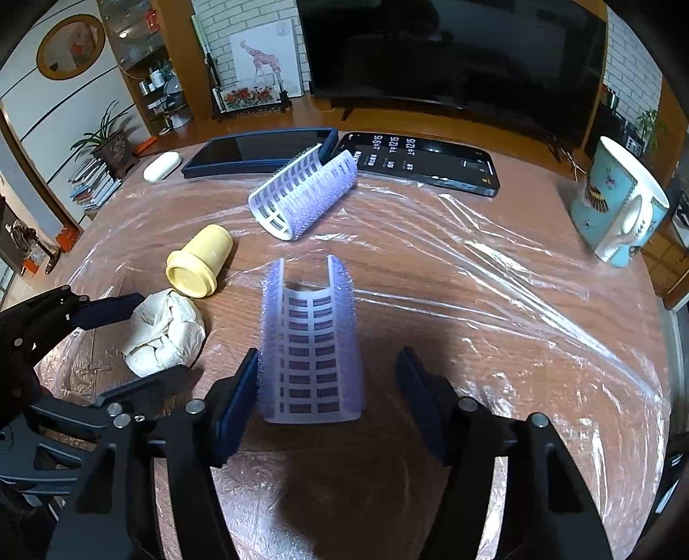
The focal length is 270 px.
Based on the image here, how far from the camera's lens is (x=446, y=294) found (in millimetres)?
135

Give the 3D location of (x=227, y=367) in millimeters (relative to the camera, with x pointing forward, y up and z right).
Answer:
(131, -42, -56)

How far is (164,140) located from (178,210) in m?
1.638

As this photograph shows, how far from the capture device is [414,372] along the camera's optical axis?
0.094m

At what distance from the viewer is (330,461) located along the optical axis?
101 millimetres

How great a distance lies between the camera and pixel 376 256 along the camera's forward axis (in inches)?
6.08

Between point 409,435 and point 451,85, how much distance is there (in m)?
1.124

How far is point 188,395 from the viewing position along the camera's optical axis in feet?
0.406

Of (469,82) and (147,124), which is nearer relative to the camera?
(469,82)

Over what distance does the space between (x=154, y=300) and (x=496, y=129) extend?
1.241m

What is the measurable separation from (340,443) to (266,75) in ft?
4.523

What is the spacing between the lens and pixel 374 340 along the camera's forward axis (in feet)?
0.422

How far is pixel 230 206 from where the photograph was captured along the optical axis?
0.655ft

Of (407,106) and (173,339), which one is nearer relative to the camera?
(173,339)

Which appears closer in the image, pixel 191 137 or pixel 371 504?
pixel 371 504

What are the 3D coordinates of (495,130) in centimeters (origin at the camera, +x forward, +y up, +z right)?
(79.2, 65.6, 67.6)

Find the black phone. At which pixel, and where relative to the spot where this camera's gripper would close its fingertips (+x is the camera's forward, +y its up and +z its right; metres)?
(424, 161), offset (0.060, 0.141, 0.075)

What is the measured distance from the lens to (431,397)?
0.079 m

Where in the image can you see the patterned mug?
[620, 206]
